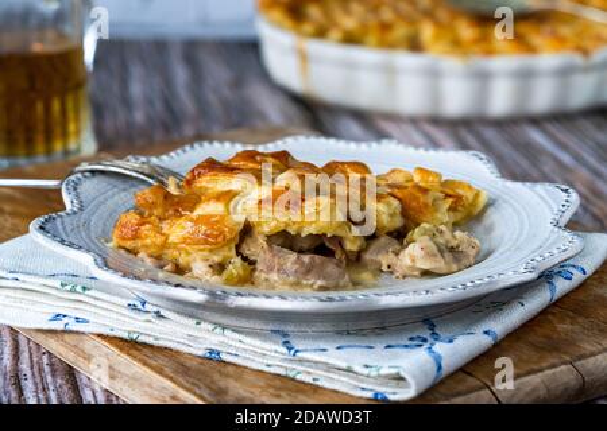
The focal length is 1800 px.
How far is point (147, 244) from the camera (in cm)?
73.5
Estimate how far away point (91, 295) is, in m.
0.729
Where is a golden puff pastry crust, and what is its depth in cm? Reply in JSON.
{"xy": [285, 214], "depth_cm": 72.1}
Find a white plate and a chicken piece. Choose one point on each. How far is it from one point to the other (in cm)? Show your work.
White plate: at (390, 302), depth ≈ 67.8 cm
Chicken piece: at (424, 252), depth ≈ 73.0 cm
Gap across the image ≈ 2.4 cm
Depth gap = 73.0 - 67.8 = 5.2 cm
Total distance = √(gap across the image² + depth gap²) = √(2.4² + 5.2²) = 5.7 cm
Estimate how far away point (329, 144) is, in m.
0.902
